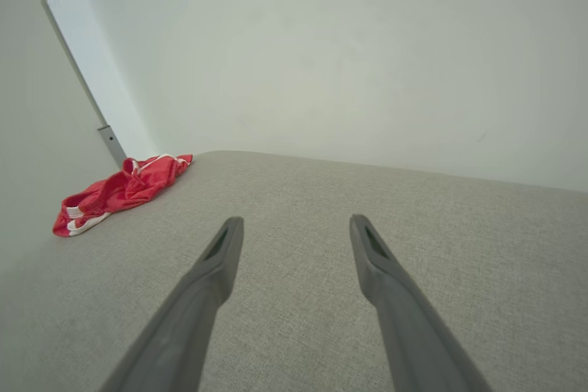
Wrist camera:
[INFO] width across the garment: 6.5 cm
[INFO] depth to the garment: 42.4 cm
